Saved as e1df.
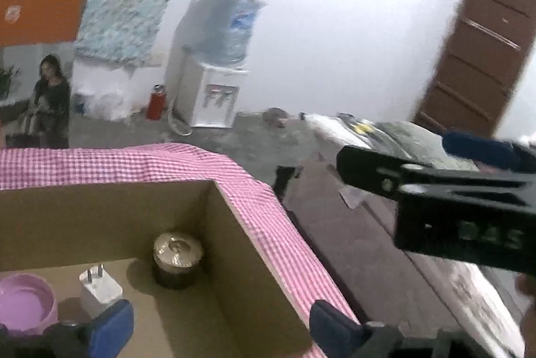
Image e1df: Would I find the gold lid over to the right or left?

Left

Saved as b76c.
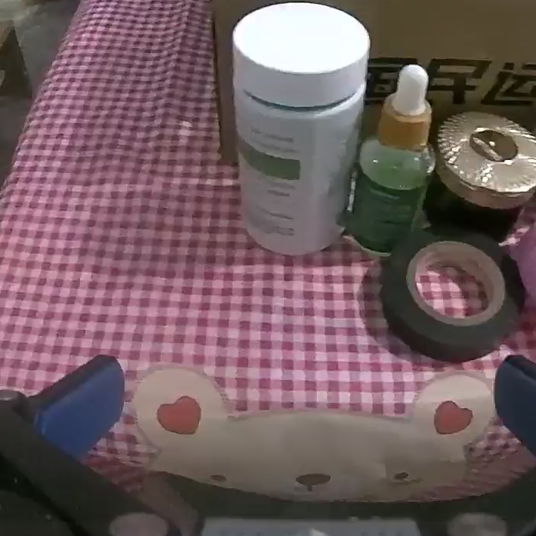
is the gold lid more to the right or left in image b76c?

Right

